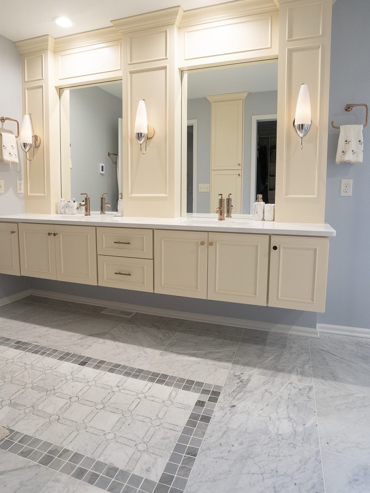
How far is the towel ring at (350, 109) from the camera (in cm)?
229.7
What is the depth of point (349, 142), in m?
2.246
